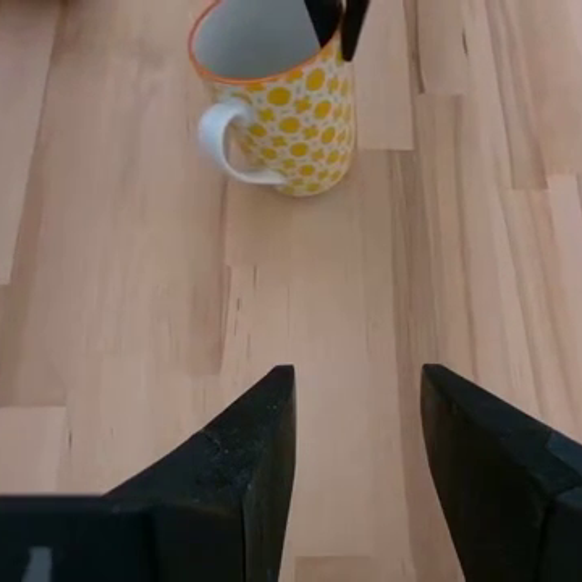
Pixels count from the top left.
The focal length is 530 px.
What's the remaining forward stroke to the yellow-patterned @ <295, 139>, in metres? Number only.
0.22
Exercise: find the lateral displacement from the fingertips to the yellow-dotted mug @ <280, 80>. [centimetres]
left by 3
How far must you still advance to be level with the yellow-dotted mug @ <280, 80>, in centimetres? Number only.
19
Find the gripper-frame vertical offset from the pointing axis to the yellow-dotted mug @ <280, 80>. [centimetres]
up by 7
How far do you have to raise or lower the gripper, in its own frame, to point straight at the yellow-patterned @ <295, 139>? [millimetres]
up by 34
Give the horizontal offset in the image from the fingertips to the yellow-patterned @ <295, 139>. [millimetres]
left by 23
